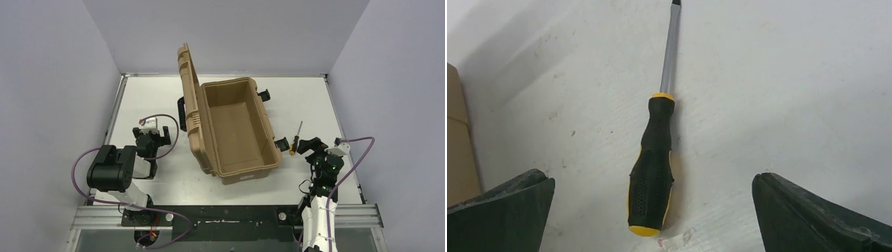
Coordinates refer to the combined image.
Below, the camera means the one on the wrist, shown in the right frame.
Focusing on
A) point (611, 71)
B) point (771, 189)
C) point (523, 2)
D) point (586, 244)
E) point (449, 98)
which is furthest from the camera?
point (523, 2)

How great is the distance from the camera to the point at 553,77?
0.349m

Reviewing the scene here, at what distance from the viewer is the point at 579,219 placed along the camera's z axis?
273mm

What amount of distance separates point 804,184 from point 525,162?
24.3cm

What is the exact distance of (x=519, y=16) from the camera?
417mm

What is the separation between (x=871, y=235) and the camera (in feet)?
0.263

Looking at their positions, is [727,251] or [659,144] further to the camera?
[659,144]

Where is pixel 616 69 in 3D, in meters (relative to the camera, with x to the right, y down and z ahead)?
(-0.048, -0.051, 0.314)

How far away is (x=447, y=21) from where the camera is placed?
503 mm

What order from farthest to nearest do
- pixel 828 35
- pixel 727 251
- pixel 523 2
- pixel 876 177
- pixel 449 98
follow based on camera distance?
pixel 523 2 → pixel 449 98 → pixel 828 35 → pixel 727 251 → pixel 876 177

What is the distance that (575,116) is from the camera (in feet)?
1.039

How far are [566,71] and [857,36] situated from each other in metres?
0.251

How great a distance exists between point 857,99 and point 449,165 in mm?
335

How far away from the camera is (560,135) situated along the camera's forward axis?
1.035ft

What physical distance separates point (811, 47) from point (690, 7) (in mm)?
109

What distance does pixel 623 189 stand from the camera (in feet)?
0.869

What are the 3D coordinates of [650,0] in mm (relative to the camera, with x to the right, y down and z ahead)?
(-18, -114, 324)

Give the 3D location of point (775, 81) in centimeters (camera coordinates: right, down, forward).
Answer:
(7.1, -3.0, 24.1)

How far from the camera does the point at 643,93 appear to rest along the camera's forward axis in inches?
11.39

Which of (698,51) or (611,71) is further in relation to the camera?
(611,71)

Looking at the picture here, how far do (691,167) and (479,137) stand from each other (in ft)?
0.836

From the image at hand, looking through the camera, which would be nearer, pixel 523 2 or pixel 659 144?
pixel 659 144

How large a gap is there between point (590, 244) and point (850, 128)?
7.68 inches
